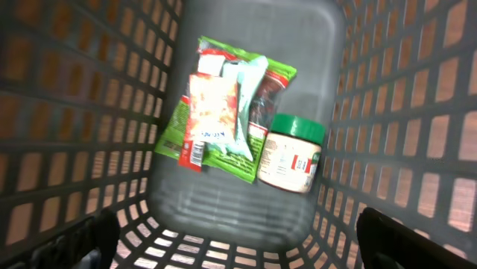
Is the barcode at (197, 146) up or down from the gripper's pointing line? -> In the gripper's own frame, pointing straight at the barcode at (197, 146) requires the gripper to move down.
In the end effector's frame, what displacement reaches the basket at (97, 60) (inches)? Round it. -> Move 5 inches to the left, 2 inches up and 6 inches forward.
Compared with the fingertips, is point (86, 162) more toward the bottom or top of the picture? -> Point (86, 162) is nearer the top of the picture than the fingertips.
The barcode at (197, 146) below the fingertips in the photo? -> No.
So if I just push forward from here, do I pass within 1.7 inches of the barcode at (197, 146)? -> no
